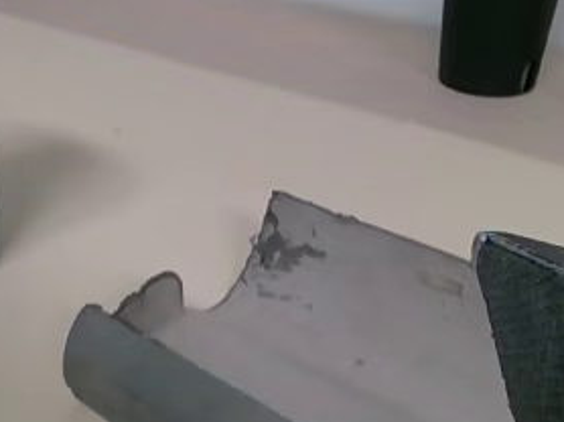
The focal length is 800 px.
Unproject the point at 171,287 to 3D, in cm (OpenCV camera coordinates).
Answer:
(-4.2, 2.9, 30.4)

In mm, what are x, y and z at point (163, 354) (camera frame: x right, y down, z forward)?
(-37, 44, 245)

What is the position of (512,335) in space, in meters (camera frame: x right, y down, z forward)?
(0.026, 0.015, 0.099)

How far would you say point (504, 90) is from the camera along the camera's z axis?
1.868 ft

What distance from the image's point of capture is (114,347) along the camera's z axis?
0.247 meters

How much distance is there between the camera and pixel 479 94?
57.5cm

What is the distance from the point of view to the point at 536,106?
56.5cm

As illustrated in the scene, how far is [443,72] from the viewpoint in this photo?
591mm

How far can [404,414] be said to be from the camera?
278mm

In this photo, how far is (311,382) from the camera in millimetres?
287

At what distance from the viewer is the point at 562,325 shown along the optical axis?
87 millimetres

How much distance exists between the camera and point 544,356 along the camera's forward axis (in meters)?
0.090
